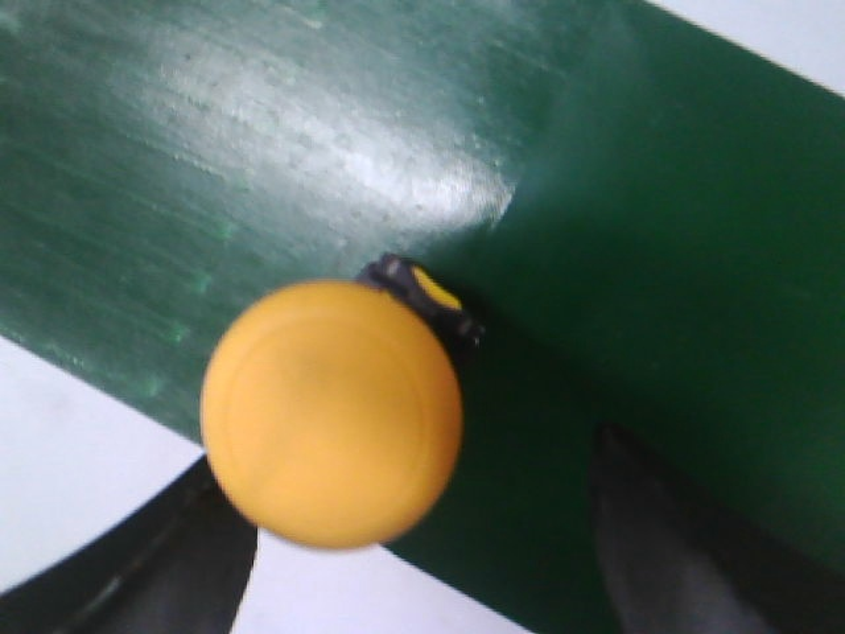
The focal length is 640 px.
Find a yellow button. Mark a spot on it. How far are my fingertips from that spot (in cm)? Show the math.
Where the fingertips would meet: pixel (430, 478), depth ≈ 11.7 cm
Yellow button: pixel (333, 423), depth ≈ 7.7 cm
Ahead = object depth − fingertip depth = 7.7 − 11.7 = -4.0 cm
Right of the fingertips ≈ -1.2 cm
Down from the fingertips ≈ -1.7 cm
Distance = √(ahead² + right² + down²) = √((-4.0)² + (-1.2)² + (-1.7)²) = 4.5 cm
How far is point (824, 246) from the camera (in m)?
0.153
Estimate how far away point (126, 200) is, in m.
0.170
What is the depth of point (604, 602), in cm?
16.4
